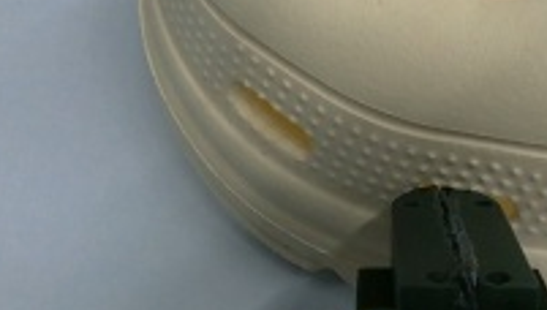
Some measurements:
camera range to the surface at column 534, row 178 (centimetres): 8.5
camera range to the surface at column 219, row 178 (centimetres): 12.3
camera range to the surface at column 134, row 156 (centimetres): 15.5
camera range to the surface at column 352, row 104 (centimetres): 10.2
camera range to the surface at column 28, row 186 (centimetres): 15.3
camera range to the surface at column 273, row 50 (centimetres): 11.5
